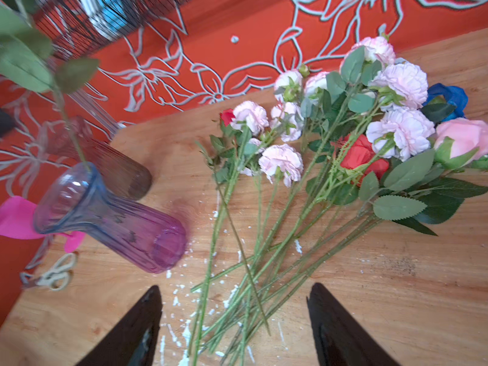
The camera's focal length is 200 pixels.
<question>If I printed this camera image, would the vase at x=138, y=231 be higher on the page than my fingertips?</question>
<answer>Yes.</answer>
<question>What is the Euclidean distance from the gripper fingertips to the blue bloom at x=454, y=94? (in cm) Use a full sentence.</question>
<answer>Measured at the fingertips, my distance to the blue bloom at x=454, y=94 is 41.2 cm.</answer>
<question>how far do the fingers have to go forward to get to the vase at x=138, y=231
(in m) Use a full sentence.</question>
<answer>Only counting the approach direction, the vase at x=138, y=231 is forward of the fingertip plane by 0.200 m.</answer>
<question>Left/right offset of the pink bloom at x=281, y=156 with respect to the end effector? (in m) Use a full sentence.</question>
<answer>To line the gripper up with the pink bloom at x=281, y=156, it needs to move 0.081 m to the right.</answer>
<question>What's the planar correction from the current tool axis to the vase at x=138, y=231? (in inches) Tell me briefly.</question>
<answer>Move 6.1 in to the left and 5.4 in down.</answer>
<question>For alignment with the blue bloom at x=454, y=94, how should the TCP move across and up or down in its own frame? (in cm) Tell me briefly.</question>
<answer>You'd move 32.2 cm to the right and 5.3 cm up.</answer>
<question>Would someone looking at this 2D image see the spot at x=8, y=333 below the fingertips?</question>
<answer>Yes.</answer>
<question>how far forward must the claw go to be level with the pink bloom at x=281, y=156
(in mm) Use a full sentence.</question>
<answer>The approach depth from the fingertips to the pink bloom at x=281, y=156 is about 270 mm.</answer>
